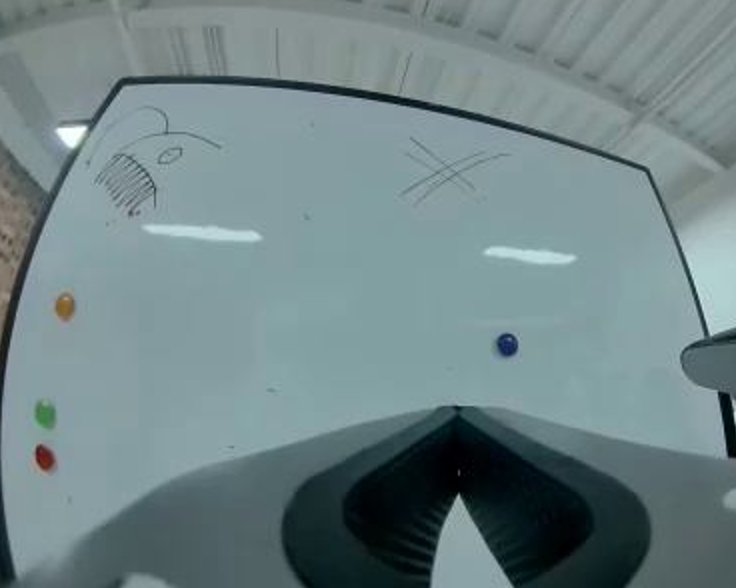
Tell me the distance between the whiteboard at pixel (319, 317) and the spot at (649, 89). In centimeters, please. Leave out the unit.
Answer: 281.1
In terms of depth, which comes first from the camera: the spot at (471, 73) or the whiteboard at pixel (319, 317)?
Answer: whiteboard at pixel (319, 317)
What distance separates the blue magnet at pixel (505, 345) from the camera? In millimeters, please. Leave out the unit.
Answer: 349
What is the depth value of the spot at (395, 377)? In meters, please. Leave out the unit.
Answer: 0.336
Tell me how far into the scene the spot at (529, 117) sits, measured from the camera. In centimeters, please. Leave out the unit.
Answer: 189.0
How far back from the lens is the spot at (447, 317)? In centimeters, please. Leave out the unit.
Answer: 36.1
